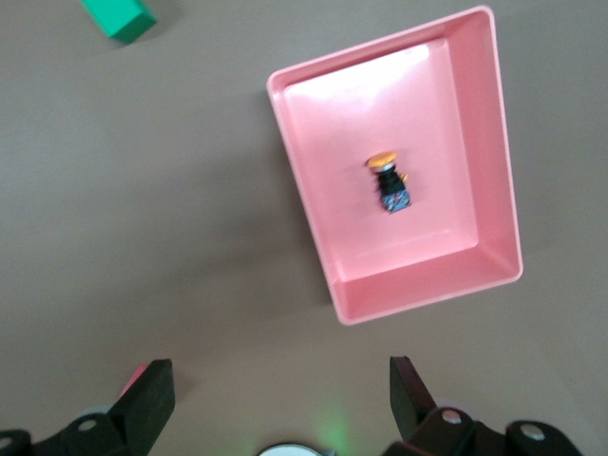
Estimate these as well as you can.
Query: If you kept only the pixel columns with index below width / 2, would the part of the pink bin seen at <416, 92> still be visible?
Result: no
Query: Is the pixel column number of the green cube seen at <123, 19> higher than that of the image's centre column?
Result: no
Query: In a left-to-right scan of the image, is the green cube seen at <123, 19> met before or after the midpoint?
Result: before
